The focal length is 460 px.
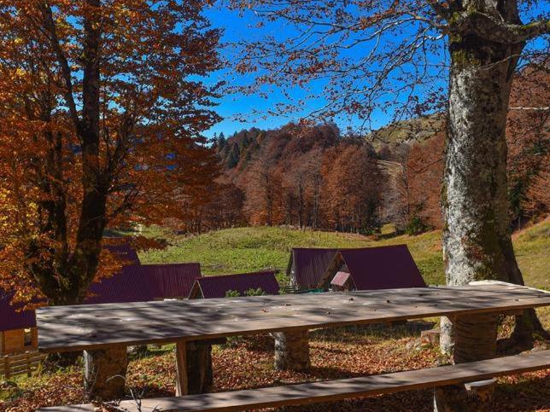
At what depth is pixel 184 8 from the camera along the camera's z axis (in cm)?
1146

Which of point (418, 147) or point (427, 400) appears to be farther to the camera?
point (418, 147)

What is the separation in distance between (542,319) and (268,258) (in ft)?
125

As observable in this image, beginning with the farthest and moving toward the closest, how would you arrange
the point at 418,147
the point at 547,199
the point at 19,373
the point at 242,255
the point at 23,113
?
the point at 418,147
the point at 242,255
the point at 547,199
the point at 19,373
the point at 23,113

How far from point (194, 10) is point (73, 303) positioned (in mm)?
7734

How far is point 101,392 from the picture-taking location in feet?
19.5

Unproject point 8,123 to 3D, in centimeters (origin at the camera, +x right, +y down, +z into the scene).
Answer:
(-555, -172, 1013)

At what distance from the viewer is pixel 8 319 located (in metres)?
21.2

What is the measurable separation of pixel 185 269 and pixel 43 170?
63.7ft

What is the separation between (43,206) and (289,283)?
920 inches

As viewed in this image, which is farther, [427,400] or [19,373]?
[19,373]

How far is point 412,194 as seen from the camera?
59615 mm

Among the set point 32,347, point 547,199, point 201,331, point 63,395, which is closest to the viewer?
point 201,331

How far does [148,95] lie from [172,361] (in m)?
6.17

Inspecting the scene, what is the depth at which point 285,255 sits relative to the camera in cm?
4922

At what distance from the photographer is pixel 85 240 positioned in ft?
37.2

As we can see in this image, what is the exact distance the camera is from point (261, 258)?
47634 mm

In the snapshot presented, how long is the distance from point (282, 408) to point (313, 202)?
6746 cm

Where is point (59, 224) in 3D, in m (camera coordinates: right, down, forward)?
(-5.21, 0.47, 11.59)

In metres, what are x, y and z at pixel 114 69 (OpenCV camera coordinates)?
(-3.70, -3.15, 11.09)

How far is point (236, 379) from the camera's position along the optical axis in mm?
7408

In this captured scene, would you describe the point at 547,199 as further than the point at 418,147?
No

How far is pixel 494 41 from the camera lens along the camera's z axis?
311 inches
